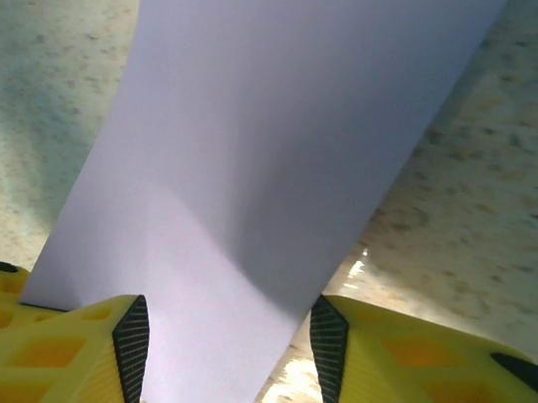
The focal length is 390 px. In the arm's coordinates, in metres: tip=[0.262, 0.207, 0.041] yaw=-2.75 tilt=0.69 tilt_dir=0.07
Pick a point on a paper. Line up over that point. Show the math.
Paper: at (282, 127)
Spot straight below the gripper: (291, 264)
Error right in the image ~ -0.004 m
Error up in the image ~ 0.041 m
Image right, in the arm's axes = (cos(yaw), sin(yaw)) = (cos(-2.75), sin(-2.75)) = (-0.924, -0.382)
Image up, in the arm's axes = (-sin(yaw), cos(yaw)) = (0.382, -0.924)
Move = error right * image right + error up * image up = -0.004 * (-0.924, -0.382) + 0.041 * (0.382, -0.924) = (0.019, -0.036) m
Goal = tip + move = (0.262, 0.207) + (0.019, -0.036) = (0.281, 0.171) m
Distance to move = sqrt(0.019**2 + (-0.036)**2) = 0.041 m
Already lined up (within 0.02 m)? 0.041 >= 0.02, so no
